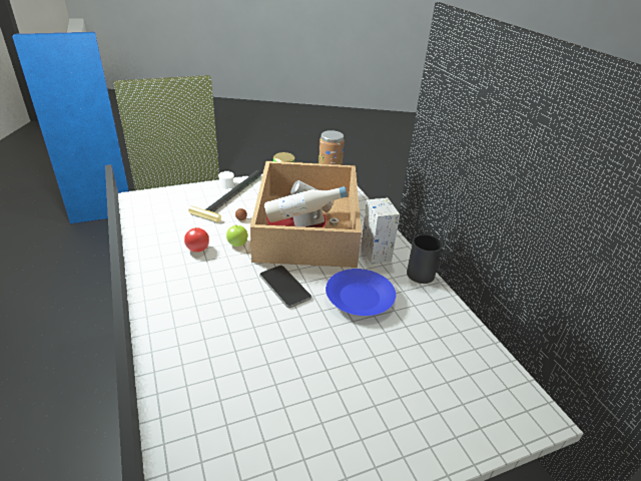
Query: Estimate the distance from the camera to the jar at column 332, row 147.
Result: 169 centimetres
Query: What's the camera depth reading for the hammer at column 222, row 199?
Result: 155 centimetres
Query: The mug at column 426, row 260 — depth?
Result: 124 centimetres
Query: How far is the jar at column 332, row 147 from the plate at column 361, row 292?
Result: 66 centimetres
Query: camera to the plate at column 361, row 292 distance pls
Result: 124 centimetres
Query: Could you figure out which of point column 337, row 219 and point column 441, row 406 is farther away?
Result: point column 337, row 219
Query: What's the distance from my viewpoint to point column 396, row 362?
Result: 105 centimetres
